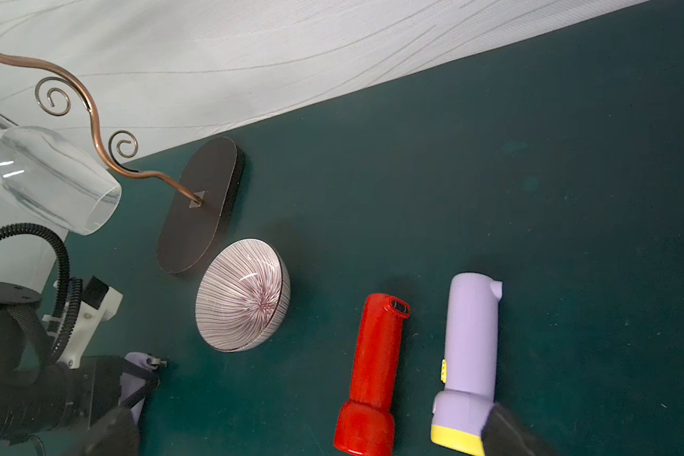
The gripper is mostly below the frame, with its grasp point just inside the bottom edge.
Approach-axis distance from fingertips to the striped bowl at column 243, row 295, please. -> 278 millimetres
What about the lilac flashlight at column 135, row 359, within 960 millimetres of the jaw tips? -> yes
Does the striped bowl at column 243, row 295 appear on the left or right relative to the tool tip? -> left
